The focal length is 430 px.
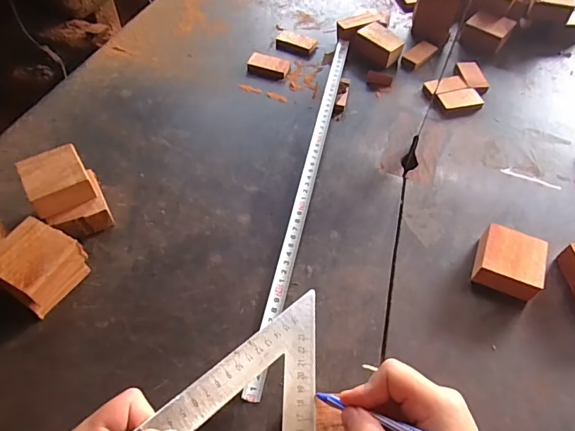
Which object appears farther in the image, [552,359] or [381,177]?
[381,177]

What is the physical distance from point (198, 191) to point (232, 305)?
14.1 cm

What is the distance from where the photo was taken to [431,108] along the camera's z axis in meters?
0.56

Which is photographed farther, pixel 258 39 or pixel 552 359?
pixel 258 39

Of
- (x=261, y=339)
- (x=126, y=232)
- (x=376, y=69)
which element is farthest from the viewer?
(x=376, y=69)

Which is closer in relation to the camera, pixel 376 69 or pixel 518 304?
pixel 518 304

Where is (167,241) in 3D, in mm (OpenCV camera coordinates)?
(-121, 26, 436)

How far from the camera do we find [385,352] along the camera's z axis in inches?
14.91

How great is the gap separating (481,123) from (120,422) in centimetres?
51.8

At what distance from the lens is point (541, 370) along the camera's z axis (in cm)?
37.2

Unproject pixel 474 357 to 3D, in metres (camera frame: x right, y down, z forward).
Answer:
(0.164, 0.125, 0.379)

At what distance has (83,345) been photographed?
0.37 metres

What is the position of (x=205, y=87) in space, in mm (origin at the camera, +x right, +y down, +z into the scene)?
(-109, -168, 570)

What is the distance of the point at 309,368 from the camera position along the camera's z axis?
33.9cm

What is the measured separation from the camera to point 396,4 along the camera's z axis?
0.71m

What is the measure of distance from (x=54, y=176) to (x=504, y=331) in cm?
43.9

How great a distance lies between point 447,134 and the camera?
0.54 meters

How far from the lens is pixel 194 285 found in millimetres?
409

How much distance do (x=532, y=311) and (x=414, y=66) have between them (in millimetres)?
369

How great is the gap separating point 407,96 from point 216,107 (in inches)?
10.01

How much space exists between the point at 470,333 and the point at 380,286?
0.09 metres

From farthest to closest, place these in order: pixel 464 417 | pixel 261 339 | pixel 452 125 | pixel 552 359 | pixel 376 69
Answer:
pixel 376 69
pixel 452 125
pixel 552 359
pixel 261 339
pixel 464 417

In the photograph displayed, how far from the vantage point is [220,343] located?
1.239ft
